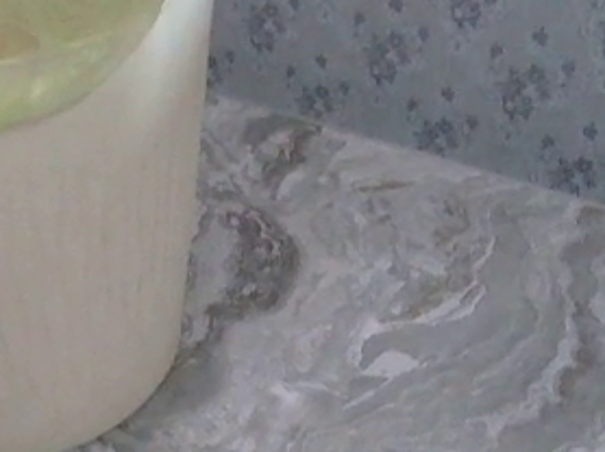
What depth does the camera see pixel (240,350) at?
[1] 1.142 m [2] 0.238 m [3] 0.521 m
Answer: 3
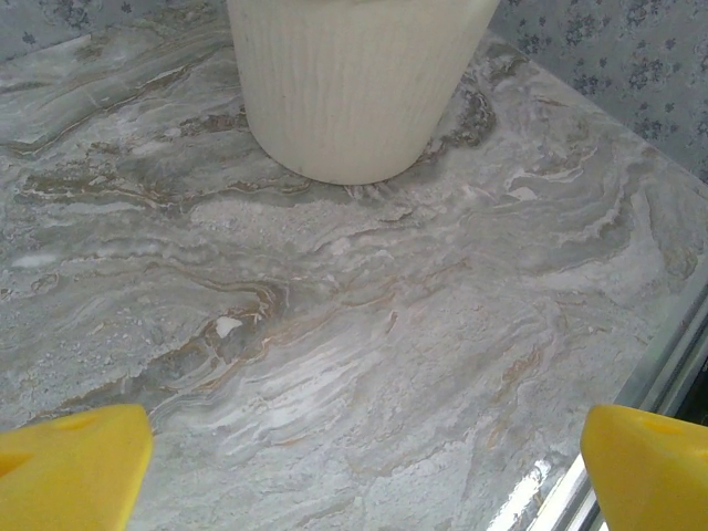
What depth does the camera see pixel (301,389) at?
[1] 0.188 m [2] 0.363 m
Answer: 2
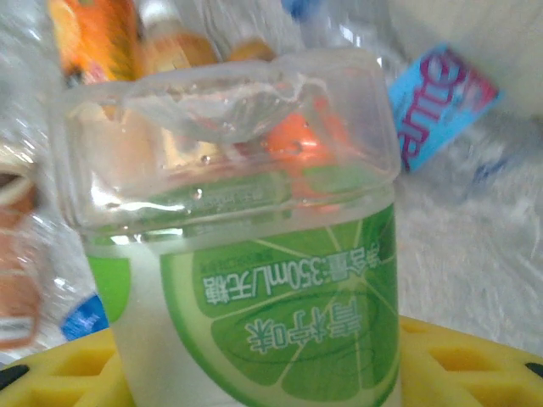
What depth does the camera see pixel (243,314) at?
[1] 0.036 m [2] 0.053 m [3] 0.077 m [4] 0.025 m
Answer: 2
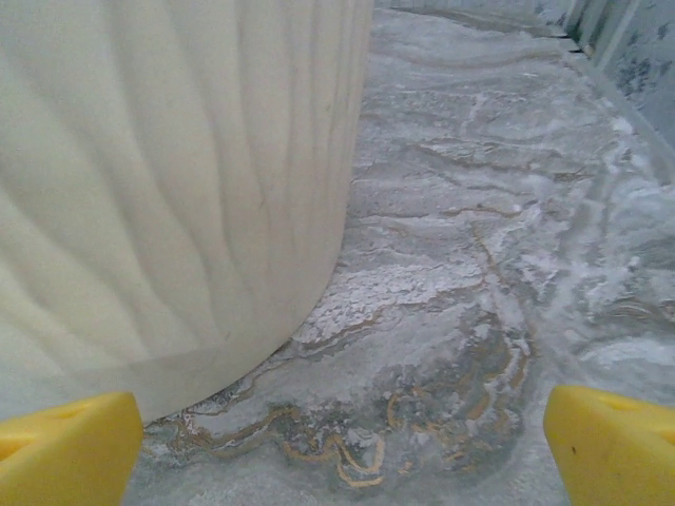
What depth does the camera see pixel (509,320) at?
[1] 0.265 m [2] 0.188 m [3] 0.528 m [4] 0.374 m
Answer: 2
